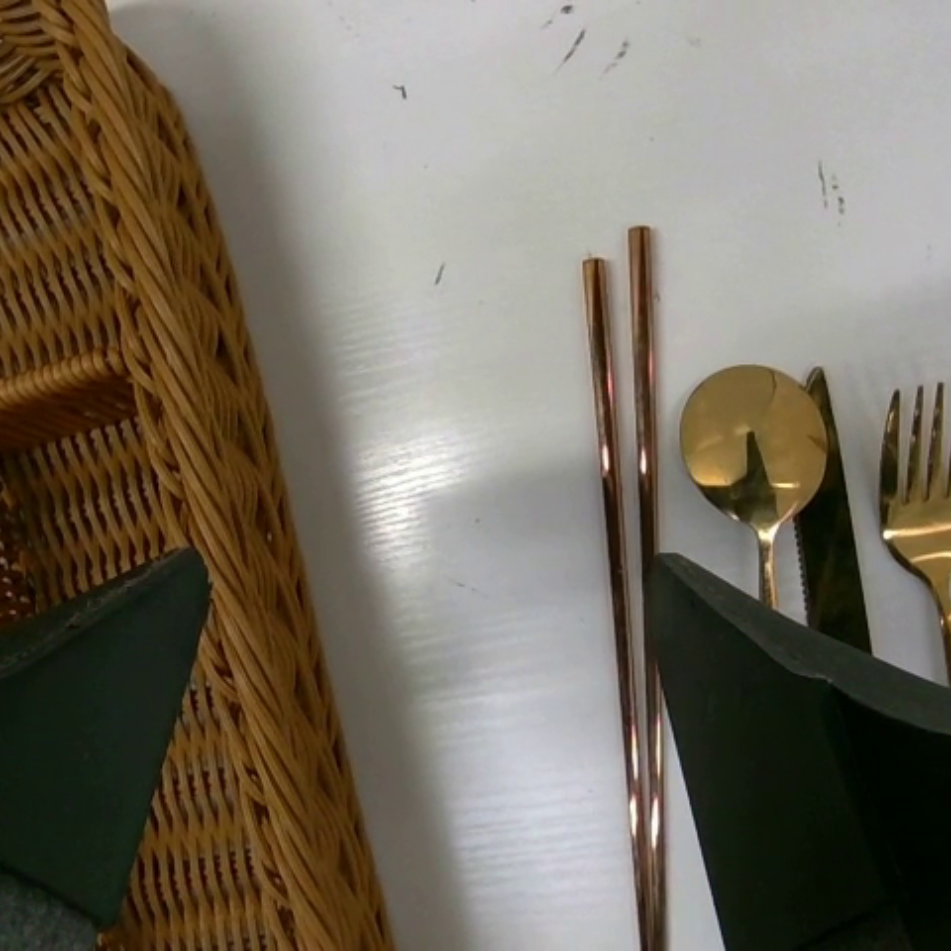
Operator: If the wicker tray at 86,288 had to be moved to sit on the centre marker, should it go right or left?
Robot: right
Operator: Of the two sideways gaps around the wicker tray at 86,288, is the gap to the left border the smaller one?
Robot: yes
